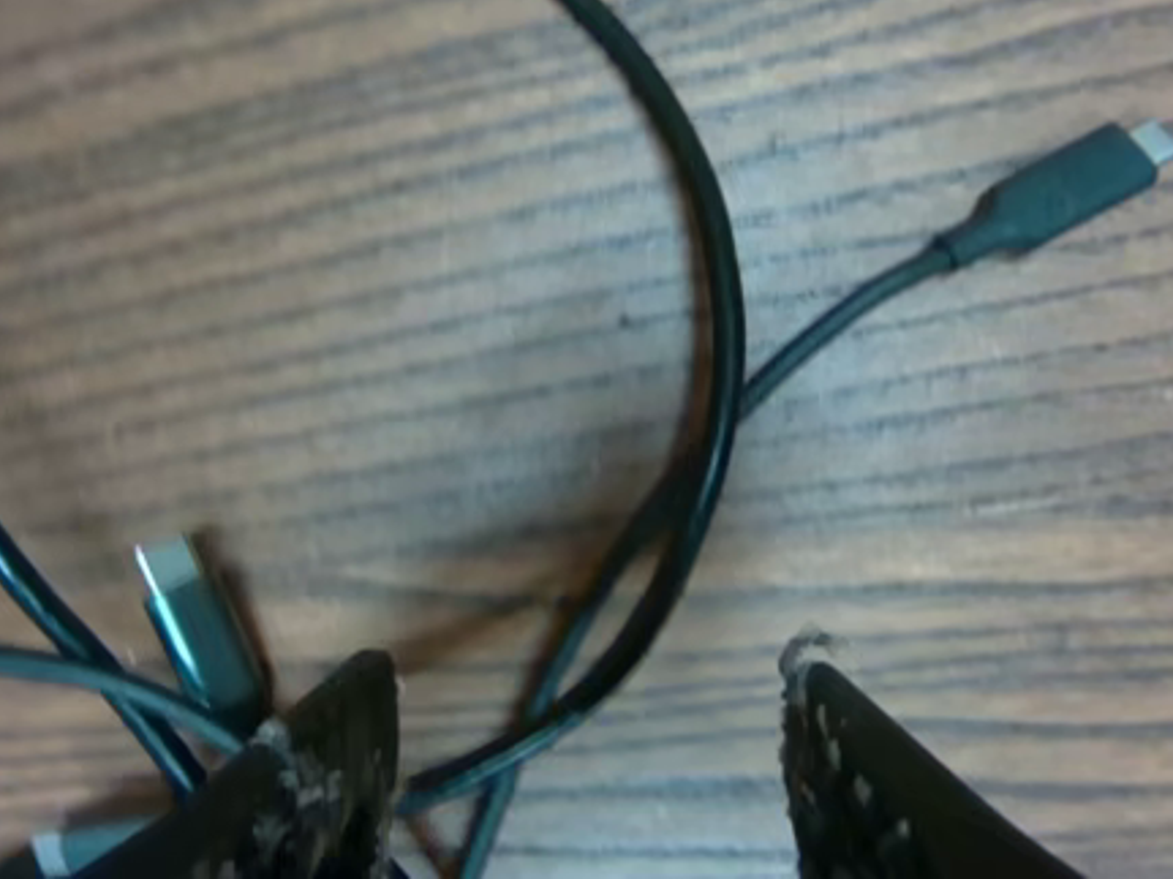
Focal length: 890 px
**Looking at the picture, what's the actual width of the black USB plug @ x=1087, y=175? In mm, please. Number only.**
12

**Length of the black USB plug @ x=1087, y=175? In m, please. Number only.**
0.04

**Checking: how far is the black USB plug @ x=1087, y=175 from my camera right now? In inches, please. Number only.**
5

